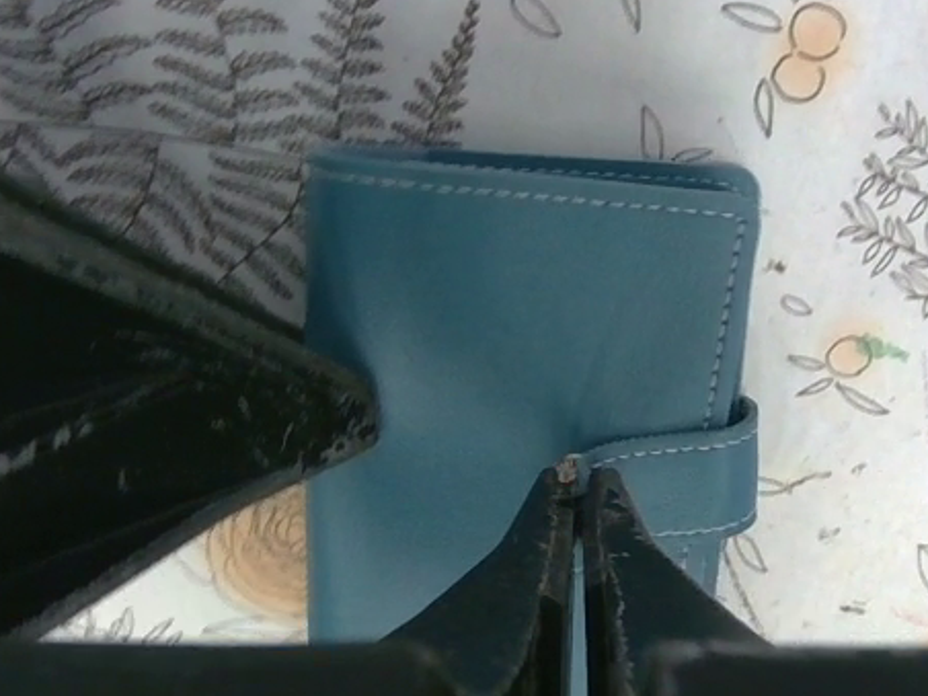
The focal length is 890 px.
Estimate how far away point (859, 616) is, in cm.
18.5
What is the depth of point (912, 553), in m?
0.181
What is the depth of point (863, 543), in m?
0.180
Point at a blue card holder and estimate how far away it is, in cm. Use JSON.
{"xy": [530, 280], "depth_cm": 14.5}
